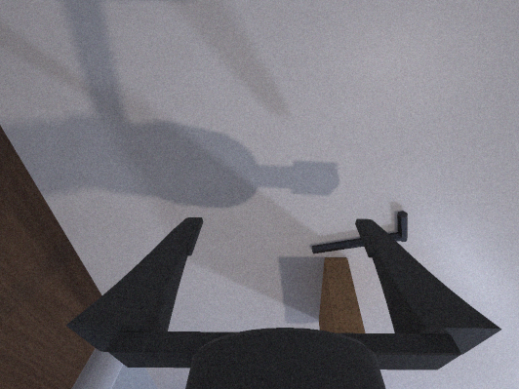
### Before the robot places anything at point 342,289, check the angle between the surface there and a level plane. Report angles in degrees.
approximately 90 deg

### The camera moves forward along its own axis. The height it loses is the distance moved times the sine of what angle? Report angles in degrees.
approximately 49 deg

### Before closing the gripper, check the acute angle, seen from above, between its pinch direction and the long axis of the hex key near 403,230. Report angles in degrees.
approximately 20 deg

